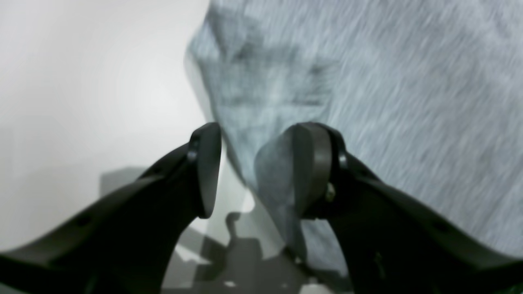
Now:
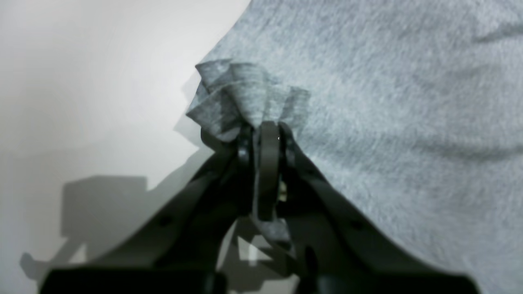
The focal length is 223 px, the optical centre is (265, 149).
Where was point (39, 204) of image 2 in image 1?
out of view
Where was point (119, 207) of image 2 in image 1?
out of view
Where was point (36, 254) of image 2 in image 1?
out of view
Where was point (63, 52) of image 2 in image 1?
out of view
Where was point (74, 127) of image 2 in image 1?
out of view
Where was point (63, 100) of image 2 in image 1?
out of view
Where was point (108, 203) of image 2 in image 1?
out of view
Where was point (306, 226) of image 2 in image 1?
on the gripper
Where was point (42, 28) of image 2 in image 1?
out of view
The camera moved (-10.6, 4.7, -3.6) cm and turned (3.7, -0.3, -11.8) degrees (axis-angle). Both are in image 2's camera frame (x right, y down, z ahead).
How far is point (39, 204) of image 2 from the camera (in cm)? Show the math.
Match in image 1: out of view, so can't triangulate
Depth by eye ≈ 13.8 cm
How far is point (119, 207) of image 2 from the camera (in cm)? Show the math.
Match in image 1: out of view, so can't triangulate
Depth by eye ≈ 14.1 cm
